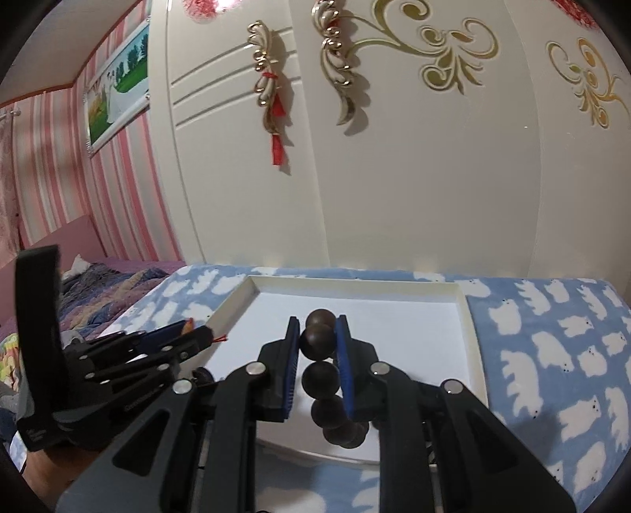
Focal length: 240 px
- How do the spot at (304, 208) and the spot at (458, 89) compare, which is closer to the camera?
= spot at (458, 89)
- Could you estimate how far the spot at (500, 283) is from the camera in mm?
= 314
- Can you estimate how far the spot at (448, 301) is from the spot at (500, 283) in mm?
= 119
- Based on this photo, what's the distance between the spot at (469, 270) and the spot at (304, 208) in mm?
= 317
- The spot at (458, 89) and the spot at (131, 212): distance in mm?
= 2035
